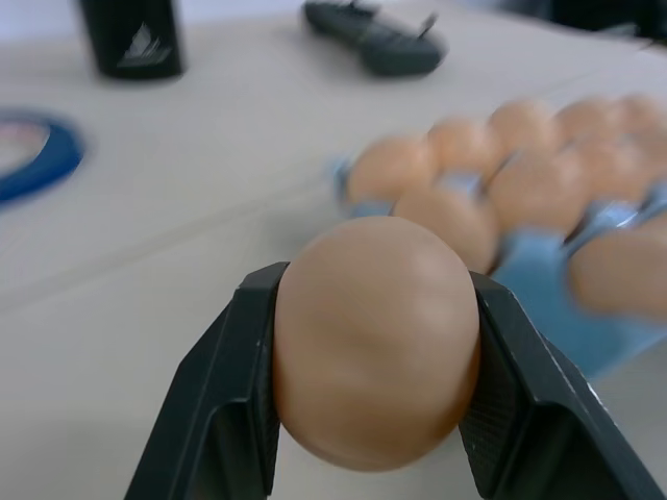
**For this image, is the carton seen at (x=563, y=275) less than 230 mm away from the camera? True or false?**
True

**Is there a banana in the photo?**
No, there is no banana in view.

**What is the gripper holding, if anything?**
The gripper is holding a brown egg between its two black fingers.

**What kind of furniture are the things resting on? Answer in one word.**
Table

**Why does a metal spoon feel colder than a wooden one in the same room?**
Metal conducts heat away from your hand faster than wood does.

